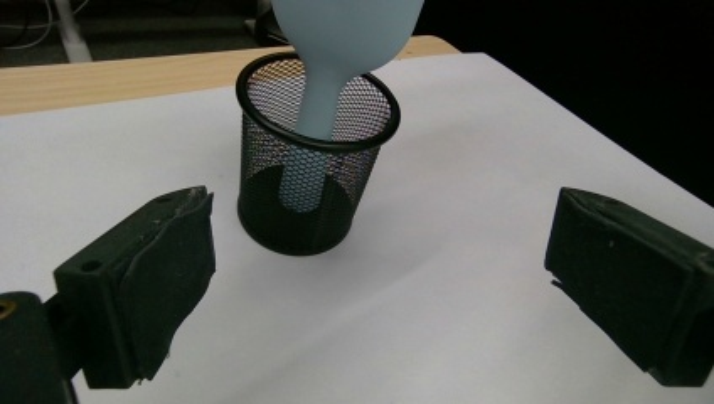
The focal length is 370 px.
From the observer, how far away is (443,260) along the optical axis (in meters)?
0.272

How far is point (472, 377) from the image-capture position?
0.714ft

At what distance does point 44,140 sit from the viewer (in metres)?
0.253

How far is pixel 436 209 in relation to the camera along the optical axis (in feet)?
1.009

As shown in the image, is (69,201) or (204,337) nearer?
(204,337)

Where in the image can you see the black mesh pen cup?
(314,159)

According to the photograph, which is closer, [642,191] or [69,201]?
[69,201]

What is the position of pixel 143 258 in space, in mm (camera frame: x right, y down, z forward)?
(-37, 10, 62)

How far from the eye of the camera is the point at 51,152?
0.248m

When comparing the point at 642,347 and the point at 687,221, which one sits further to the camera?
the point at 687,221

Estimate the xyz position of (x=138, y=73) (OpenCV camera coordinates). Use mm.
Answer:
(-217, -128, 361)

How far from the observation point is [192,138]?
0.290 metres

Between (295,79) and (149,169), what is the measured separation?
125 mm

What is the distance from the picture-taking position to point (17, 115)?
262 millimetres

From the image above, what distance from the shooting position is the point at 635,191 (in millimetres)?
411

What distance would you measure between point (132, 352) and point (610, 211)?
9.7cm

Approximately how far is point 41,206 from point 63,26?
4.739ft

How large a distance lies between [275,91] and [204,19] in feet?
5.855
